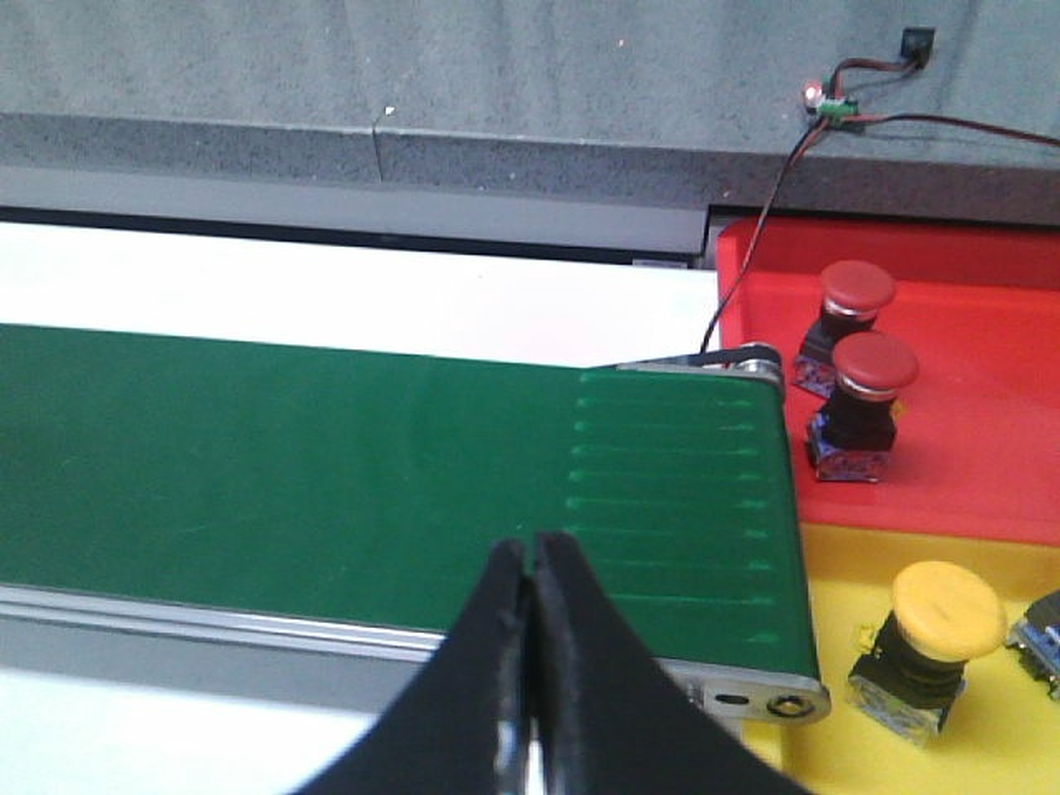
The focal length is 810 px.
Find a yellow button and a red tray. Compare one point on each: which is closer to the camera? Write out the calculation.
Yellow button: pixel (948, 611), depth ≈ 29.1 cm
Red tray: pixel (973, 471), depth ≈ 43.4 cm
Compare the depths: 29.1 < 43.4
Closer: yellow button
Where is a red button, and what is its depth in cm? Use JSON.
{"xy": [858, 285], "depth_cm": 42.8}
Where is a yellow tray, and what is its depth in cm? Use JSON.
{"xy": [996, 746], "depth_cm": 33.2}
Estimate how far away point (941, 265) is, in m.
0.541
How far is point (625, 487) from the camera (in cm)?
34.5
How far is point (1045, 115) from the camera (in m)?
0.528
